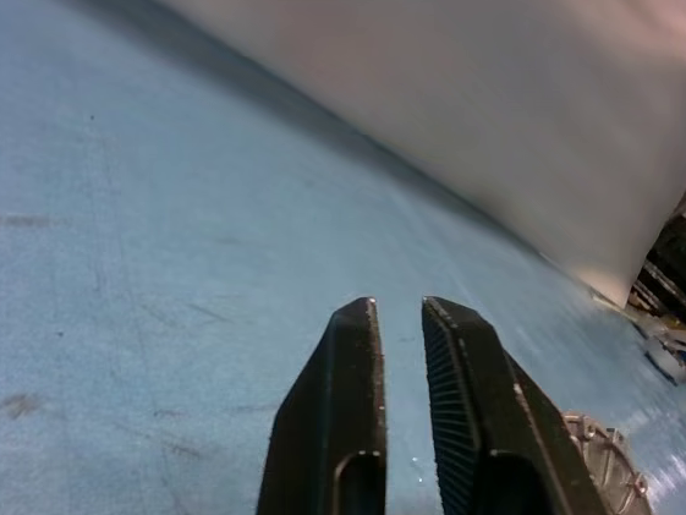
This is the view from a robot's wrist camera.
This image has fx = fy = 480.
Depth comparison between the point at column 89, row 348 and the point at column 261, row 131: which is farther?
point at column 261, row 131

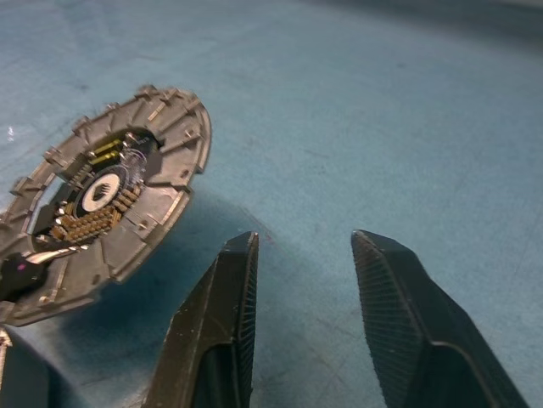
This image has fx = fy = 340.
Depth comparison between the point at column 140, row 394 and the point at column 387, row 99: which is farther?
point at column 387, row 99

